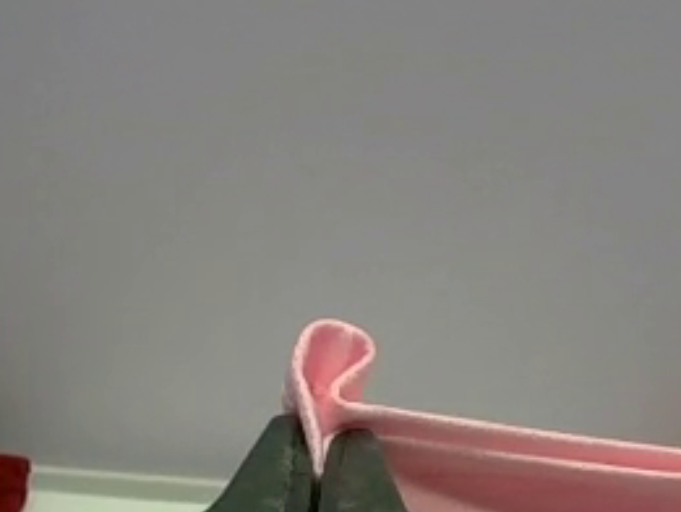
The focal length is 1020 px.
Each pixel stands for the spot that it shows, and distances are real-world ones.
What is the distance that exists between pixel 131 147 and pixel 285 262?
159 millimetres

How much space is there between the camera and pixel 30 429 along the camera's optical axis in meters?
0.91

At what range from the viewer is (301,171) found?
31.91 inches

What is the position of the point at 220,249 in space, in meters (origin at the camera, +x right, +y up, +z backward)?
(-0.097, 0.004, -0.838)

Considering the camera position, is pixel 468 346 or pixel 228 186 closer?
pixel 228 186

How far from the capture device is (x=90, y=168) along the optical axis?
783mm

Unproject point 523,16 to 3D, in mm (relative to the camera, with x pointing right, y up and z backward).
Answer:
(136, 177, -767)

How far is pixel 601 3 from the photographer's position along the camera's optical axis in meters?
0.77

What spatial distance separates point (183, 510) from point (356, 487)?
84.9 centimetres

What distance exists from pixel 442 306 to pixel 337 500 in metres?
0.80

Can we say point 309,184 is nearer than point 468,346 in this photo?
Yes

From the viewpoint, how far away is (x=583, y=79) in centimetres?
80.1

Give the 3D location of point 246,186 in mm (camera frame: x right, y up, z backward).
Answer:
(-73, 54, -812)

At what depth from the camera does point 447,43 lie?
0.77 meters

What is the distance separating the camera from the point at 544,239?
34.65 inches

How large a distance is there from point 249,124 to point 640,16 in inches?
12.14

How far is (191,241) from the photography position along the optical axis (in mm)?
829

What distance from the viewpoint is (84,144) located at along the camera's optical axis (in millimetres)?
774

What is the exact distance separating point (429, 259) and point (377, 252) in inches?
1.86

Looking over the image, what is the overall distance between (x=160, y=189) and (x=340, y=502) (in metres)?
0.72
